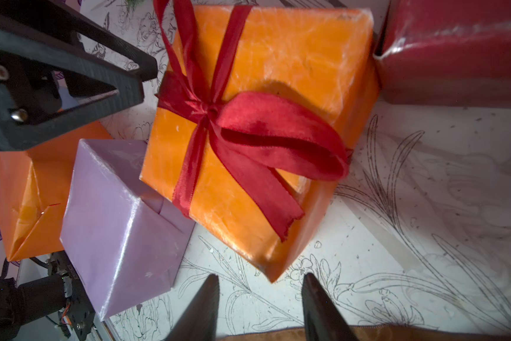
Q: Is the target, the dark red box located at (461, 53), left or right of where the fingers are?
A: right
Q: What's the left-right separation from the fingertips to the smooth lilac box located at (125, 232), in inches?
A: 4.7 left
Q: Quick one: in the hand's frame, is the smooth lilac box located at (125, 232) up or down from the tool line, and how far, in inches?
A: 1.3 down
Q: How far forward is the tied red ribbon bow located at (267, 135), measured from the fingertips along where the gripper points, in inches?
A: 1.0
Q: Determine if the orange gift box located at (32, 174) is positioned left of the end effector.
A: yes
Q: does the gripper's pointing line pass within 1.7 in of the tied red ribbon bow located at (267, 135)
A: no
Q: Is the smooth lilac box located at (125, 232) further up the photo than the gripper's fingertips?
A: yes
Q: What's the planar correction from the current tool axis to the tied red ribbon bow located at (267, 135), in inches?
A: 0.1 right, then 2.4 up
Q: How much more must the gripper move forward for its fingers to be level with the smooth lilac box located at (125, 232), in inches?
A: 2.8
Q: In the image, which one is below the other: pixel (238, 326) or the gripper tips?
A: pixel (238, 326)
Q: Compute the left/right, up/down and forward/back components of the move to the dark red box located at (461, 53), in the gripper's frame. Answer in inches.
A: 3.0 right, then 3.6 up, then 1.0 forward
